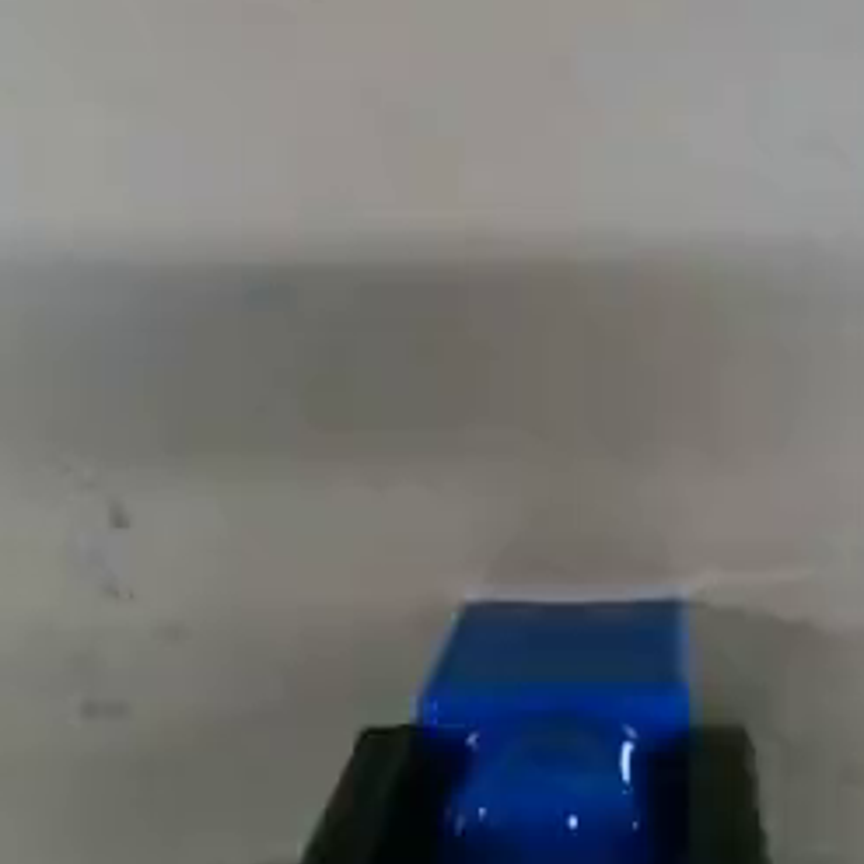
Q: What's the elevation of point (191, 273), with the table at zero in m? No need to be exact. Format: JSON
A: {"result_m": 0.00}
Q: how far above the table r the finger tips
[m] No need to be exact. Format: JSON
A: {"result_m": 0.03}
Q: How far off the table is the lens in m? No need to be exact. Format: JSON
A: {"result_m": 0.18}
